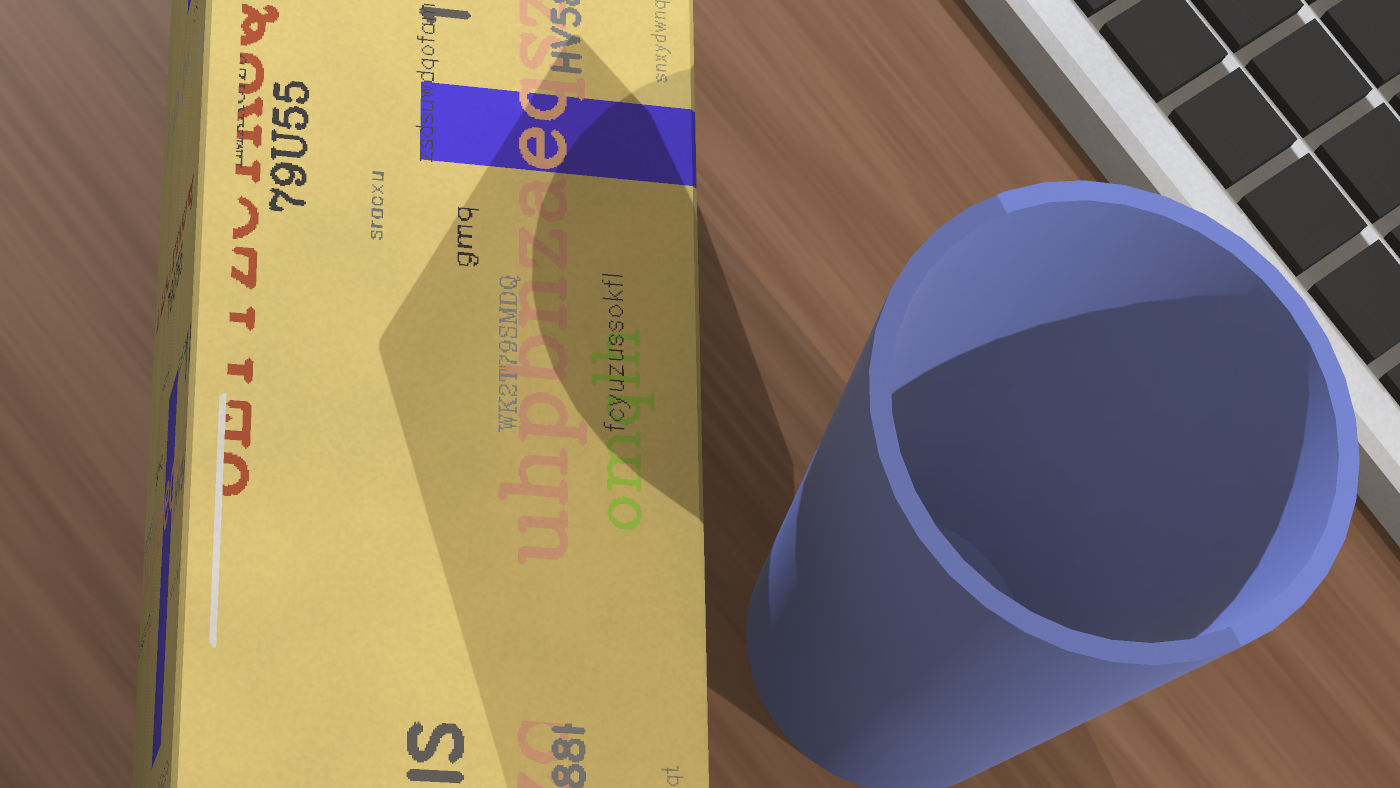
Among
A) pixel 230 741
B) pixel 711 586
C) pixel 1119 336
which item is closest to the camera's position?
pixel 230 741

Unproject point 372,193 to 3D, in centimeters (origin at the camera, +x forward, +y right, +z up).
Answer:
(45.8, -4.6, 2.8)

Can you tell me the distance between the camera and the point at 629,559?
44.6 cm

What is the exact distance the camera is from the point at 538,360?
454 millimetres

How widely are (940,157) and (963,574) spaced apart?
0.505 feet

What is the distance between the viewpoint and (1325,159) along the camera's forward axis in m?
0.558

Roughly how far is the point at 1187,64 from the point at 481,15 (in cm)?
14.2

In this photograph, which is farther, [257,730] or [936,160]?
[936,160]

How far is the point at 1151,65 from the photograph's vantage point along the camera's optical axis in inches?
21.83

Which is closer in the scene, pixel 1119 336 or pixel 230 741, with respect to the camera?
pixel 230 741

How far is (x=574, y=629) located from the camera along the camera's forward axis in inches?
17.33

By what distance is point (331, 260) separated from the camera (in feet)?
1.483

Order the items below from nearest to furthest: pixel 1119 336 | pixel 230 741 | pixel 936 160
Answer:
pixel 230 741, pixel 1119 336, pixel 936 160

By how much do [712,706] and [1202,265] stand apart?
0.111 meters

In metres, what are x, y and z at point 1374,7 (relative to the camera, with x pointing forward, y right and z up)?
(0.571, 0.118, 0.068)

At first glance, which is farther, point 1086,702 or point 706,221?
point 706,221

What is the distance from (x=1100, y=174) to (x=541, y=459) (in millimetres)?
154

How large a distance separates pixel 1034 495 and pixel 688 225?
7.8 cm

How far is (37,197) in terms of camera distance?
0.512 metres

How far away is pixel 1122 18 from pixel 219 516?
0.201 m

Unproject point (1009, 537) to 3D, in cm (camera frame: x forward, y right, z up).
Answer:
(51.8, 4.9, -2.3)

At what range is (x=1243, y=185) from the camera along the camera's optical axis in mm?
554

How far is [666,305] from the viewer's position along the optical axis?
462 millimetres
